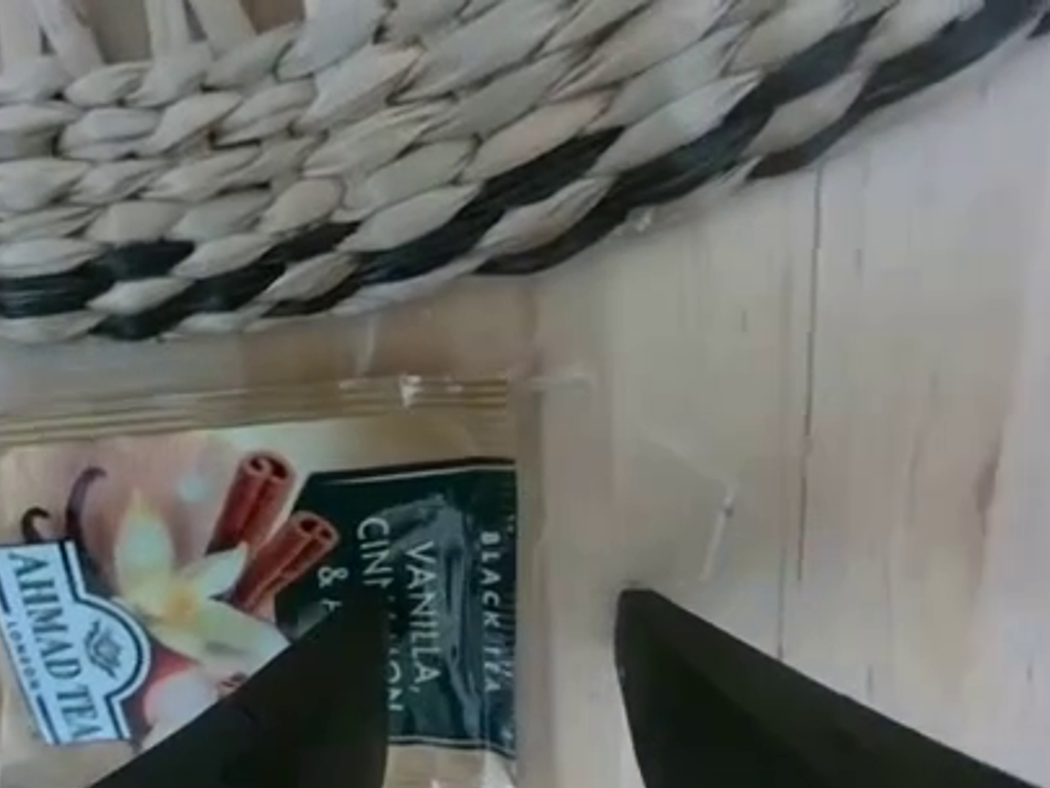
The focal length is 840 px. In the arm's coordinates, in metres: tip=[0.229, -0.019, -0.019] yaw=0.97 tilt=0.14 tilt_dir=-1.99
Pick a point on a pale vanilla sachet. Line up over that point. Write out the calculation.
Pale vanilla sachet: at (216, 636)
Going straight down, the gripper lands at: (507, 612)
Error right in the image ~ -0.032 m
Error up in the image ~ 0.003 m
Image right, in the arm's axes = (cos(yaw), sin(yaw)) = (cos(0.97), sin(0.97)) = (0.565, 0.825)
Image up, in the arm's axes = (-sin(yaw), cos(yaw)) = (-0.825, 0.565)
Move = error right * image right + error up * image up = -0.032 * (0.565, 0.825) + 0.003 * (-0.825, 0.565) = (-0.021, -0.025) m
Goal = tip + move = (0.229, -0.019) + (-0.021, -0.025) = (0.208, -0.044) m
Length of the move = sqrt((-0.021)**2 + (-0.025)**2) = 0.033 m
Lined up before moving (within 0.02 m)? 0.033 >= 0.02, so no
